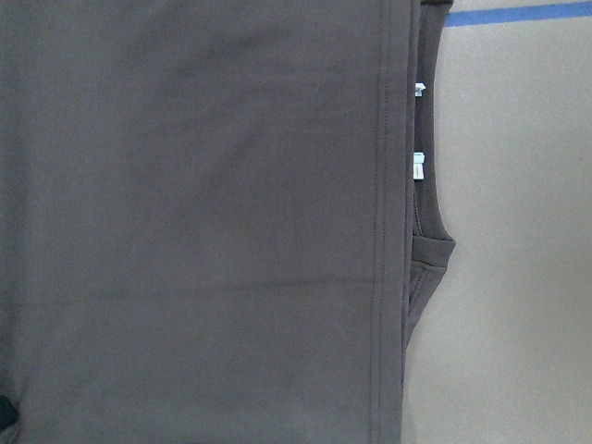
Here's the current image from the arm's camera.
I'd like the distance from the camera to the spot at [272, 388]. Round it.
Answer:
About 0.31 meters.
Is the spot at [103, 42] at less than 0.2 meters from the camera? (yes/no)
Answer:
No.
